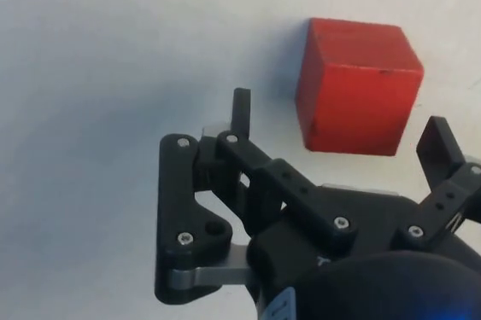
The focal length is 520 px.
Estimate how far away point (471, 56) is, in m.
0.294
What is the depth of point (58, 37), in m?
0.271
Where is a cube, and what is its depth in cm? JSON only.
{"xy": [359, 87], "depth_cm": 24.3}
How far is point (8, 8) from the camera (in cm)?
26.0
